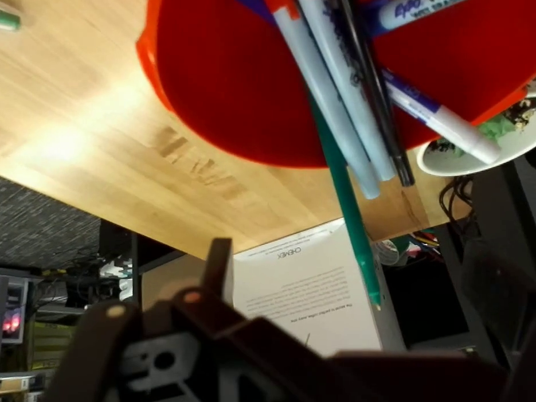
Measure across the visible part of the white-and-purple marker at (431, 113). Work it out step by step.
Actual size ~ 5.5 cm
Edges: (385, 82), (497, 158)
Size in the image = sqrt((497 - 385)**2 + (158 - 82)**2) = 135 px
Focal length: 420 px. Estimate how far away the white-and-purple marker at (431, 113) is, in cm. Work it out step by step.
Distance from the camera = focal length * actual size / size in the image = 420 * 5.5 / 135 = 17.1 cm
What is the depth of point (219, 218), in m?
0.418
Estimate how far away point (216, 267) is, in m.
0.130
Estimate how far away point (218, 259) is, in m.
0.135
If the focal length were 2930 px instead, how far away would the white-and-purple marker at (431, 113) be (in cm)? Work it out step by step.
Distance from the camera = focal length * actual size / size in the image = 2930 * 5.5 / 135 = 119.4 cm
